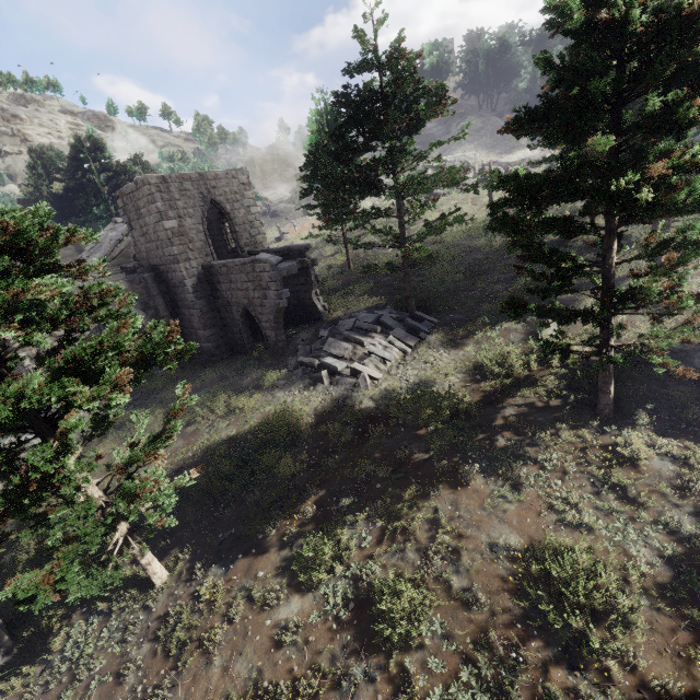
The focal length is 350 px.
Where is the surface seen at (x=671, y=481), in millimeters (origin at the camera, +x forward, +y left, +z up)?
(7305, -6700, -2751)

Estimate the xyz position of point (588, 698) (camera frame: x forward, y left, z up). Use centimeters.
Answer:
(499, -341, -497)

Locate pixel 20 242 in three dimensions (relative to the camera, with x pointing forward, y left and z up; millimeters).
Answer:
(5824, 5488, 1793)

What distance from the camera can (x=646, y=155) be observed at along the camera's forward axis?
291 inches

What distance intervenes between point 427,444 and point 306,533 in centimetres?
396

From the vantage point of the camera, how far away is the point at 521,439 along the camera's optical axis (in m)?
8.93

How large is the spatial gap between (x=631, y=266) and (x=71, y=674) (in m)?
24.0

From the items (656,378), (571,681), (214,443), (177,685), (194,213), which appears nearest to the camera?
(571,681)

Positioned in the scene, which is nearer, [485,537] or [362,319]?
[485,537]

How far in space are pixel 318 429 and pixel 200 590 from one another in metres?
5.16

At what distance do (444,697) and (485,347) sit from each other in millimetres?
10207

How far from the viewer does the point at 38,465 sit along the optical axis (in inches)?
185

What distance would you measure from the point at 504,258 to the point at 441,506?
17.3m

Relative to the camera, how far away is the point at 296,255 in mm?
18766

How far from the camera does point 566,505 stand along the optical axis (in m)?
7.46

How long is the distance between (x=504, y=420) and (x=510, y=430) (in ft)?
1.30

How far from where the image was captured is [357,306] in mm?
19844

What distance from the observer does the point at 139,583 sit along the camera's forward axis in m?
9.10

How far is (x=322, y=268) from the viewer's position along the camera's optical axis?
28.4 meters

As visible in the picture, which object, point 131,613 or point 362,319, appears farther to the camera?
point 362,319

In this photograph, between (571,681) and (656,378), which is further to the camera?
(656,378)

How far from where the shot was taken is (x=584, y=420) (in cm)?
917

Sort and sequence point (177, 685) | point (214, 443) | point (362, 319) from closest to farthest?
point (177, 685)
point (214, 443)
point (362, 319)
